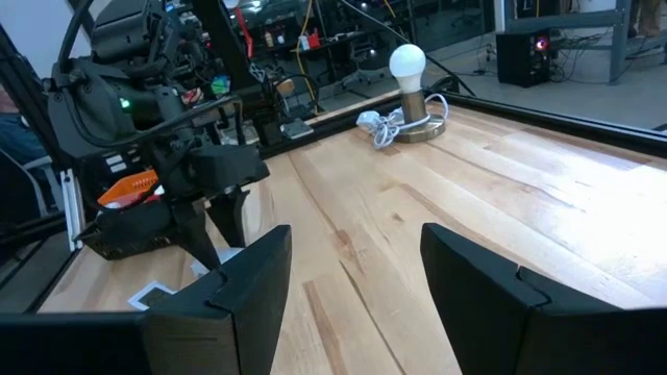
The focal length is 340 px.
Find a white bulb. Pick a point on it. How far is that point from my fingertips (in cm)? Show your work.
Where the fingertips would meet: at (364, 242), depth ≈ 10.9 cm
White bulb: at (409, 57), depth ≈ 57.3 cm
Forward = object depth - fingertip depth = 57.3 - 10.9 = 46.4 cm
Right of the fingertips ≈ 12.0 cm
Down from the fingertips ≈ -23.3 cm
Straight-line distance = sqrt(forward^2 + right^2 + down^2) = sqrt(46.4^2 + 12.0^2 + (-23.3)^2) = 53.3 cm
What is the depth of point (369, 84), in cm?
416.4
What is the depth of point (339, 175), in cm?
54.1
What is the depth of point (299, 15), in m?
3.706
